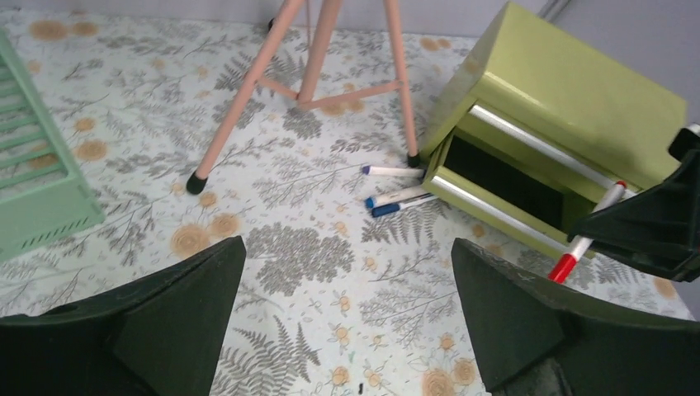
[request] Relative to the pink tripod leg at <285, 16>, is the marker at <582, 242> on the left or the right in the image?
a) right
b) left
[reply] a) right
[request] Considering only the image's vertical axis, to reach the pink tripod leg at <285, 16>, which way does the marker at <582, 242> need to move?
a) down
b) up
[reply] b) up
